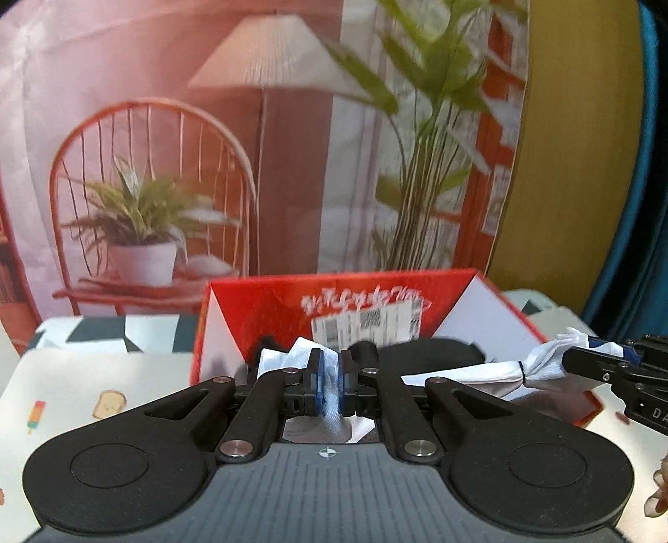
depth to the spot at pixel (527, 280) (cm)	64.4
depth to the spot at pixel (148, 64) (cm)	33.9
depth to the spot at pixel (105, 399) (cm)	28.5
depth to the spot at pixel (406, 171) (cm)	52.5
